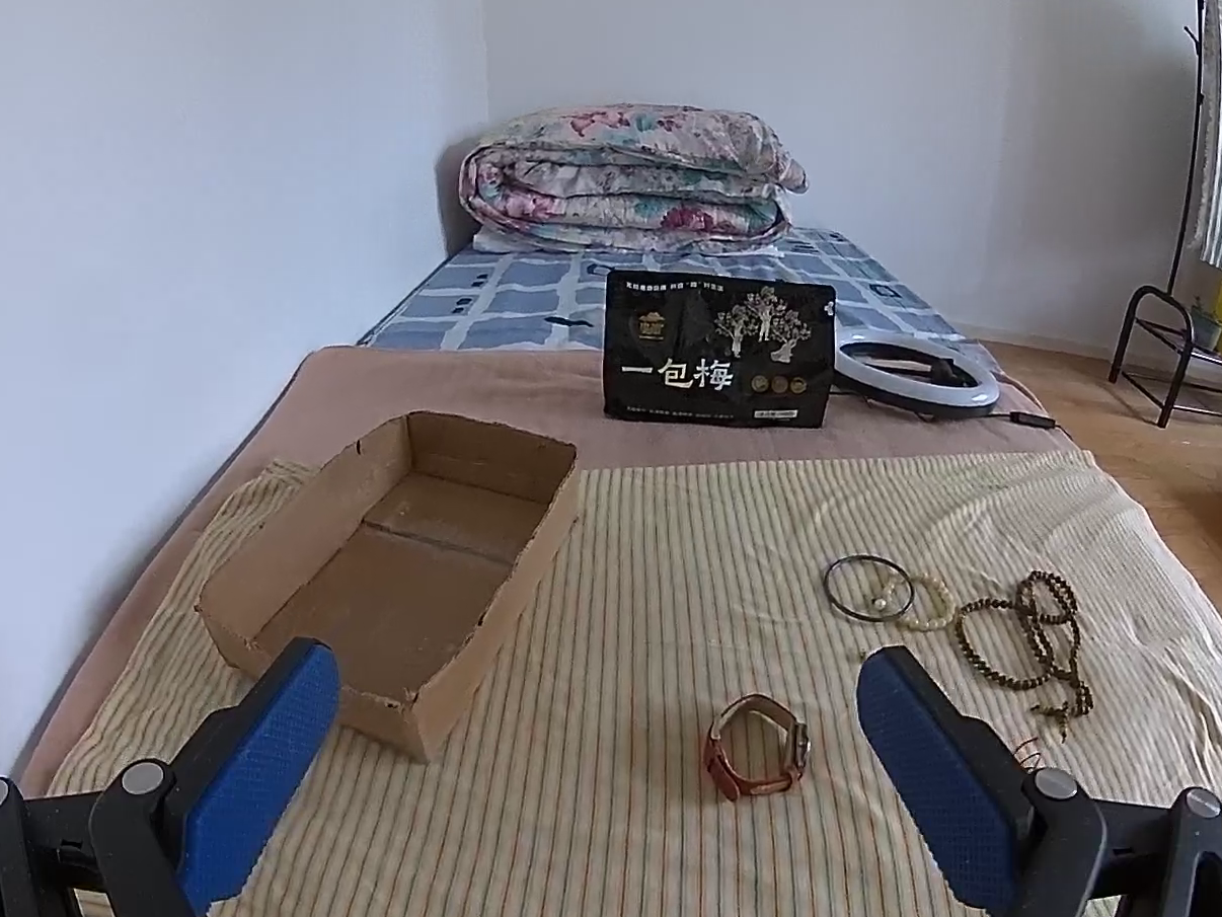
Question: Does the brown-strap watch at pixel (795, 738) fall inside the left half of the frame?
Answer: No

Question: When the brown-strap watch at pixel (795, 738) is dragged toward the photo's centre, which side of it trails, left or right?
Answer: Right

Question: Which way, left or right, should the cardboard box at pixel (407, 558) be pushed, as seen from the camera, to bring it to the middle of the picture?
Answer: Right

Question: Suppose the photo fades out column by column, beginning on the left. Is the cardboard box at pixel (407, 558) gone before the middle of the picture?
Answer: Yes

